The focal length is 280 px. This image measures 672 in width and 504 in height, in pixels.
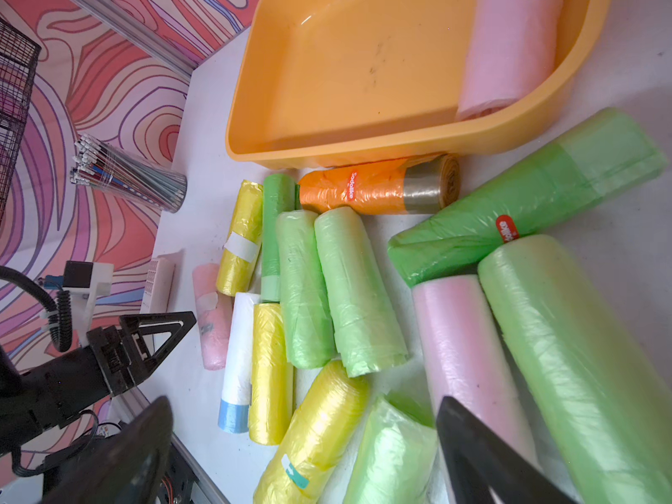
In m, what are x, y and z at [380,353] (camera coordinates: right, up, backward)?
(0.032, -0.072, -0.222)

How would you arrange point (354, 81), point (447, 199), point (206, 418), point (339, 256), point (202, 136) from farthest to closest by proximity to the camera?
point (202, 136) → point (206, 418) → point (354, 81) → point (339, 256) → point (447, 199)

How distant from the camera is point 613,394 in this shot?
0.498 feet

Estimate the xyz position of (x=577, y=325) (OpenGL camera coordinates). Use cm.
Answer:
(12.5, -3.6, -16.5)

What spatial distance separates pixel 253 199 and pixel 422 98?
0.720 feet

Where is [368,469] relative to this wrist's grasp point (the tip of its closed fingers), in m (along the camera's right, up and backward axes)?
(0.032, -0.093, -0.109)

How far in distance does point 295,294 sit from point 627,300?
228mm

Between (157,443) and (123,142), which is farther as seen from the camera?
(123,142)

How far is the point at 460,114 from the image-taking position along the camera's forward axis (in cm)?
22.5

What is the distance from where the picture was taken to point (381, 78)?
0.32 metres

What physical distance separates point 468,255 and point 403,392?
121mm

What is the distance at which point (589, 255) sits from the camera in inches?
7.91

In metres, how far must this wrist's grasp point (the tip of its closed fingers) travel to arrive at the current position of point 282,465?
0.20

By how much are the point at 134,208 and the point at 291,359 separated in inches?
24.26

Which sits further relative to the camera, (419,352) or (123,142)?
(123,142)

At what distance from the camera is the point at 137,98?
2.061ft

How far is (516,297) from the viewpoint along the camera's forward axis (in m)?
0.18

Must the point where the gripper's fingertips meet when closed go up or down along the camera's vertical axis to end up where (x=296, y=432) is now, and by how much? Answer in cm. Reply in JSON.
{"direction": "down", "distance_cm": 9.8}

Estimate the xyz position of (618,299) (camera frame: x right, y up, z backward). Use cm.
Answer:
(16.6, -2.7, -19.0)

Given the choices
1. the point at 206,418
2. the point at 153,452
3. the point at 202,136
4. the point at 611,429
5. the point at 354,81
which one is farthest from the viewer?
the point at 202,136

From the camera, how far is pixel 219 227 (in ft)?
1.55

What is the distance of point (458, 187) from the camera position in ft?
0.81

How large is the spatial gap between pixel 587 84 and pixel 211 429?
52.0cm

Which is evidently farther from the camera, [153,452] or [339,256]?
[339,256]

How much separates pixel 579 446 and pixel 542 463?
0.05m

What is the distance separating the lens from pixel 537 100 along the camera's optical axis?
16.7cm

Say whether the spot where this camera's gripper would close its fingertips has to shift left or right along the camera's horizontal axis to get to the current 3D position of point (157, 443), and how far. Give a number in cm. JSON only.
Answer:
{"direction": "left", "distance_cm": 4.3}
